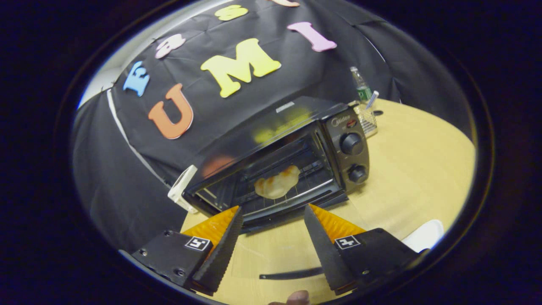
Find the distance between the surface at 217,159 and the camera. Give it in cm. 25.1 centimeters.
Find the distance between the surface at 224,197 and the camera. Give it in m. 0.253 meters.
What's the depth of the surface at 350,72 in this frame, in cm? 54.4 centimeters.
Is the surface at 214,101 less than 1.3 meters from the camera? Yes.
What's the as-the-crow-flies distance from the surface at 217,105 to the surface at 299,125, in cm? 60.9 centimeters.
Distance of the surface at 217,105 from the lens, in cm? 62.0 centimeters.
